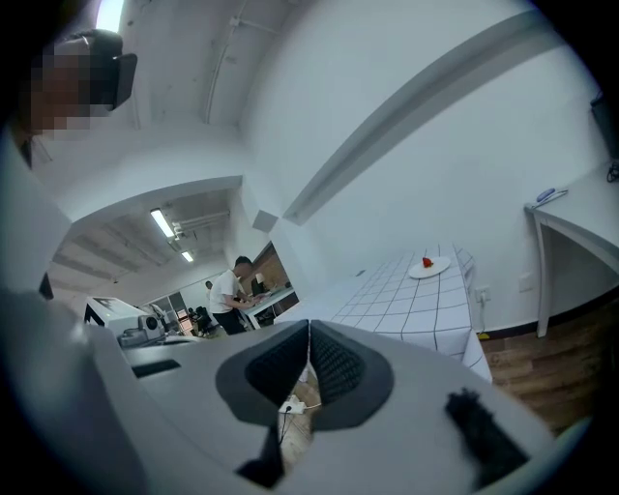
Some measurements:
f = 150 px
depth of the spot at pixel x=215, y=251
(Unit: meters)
Depth: 4.566 m.

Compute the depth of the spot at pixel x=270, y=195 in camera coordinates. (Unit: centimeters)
143.0 cm from the camera.

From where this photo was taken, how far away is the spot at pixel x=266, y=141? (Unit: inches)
Approximately 49.4 in.

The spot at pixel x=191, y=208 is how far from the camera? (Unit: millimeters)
It's about 2539 mm away.

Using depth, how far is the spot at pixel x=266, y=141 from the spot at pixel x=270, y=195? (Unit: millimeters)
Around 560 mm, point to point.

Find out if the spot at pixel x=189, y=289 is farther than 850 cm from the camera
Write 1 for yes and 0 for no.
0

